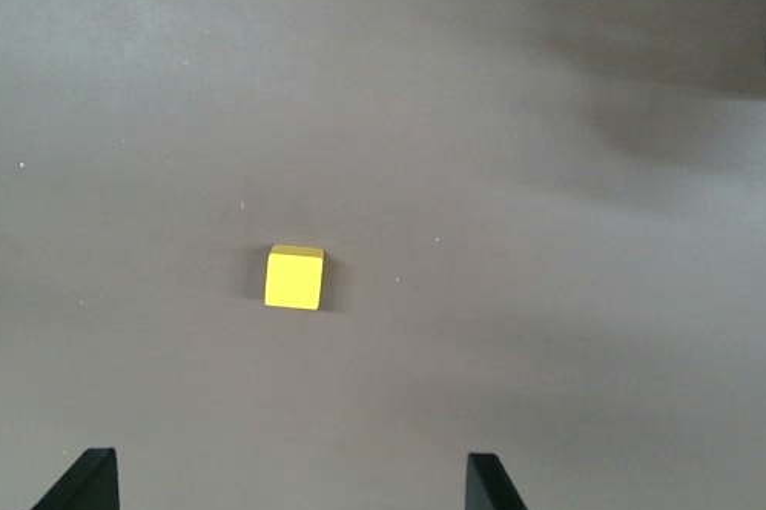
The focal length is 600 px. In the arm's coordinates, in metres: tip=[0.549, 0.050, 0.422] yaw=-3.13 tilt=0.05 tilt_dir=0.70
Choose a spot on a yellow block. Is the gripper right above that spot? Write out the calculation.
Yellow block: at (293, 278)
Spot straight below the gripper: (339, 246)
Gap right in the picture ≈ -0.041 m
Gap up in the picture ≈ -0.024 m
Picture right, in the arm's axes = (cos(yaw), sin(yaw)) = (cos(-3.13), sin(-3.13)) = (-1.000, -0.012)
Picture up, in the arm's axes = (-sin(yaw), cos(yaw)) = (0.012, -1.000)
Move = gap right · picture right + gap up · picture up = -0.041 · (-1.000, -0.012) + (-0.024) · (0.012, -1.000) = (0.041, 0.024) m
Target = tip + move = (0.549, 0.050) + (0.041, 0.024) = (0.590, 0.074) m
Distance to move = √(0.041² + 0.024²) = 0.048 m
Lined up (within 0.02 m)? 0.048 ≥ 0.02, so no
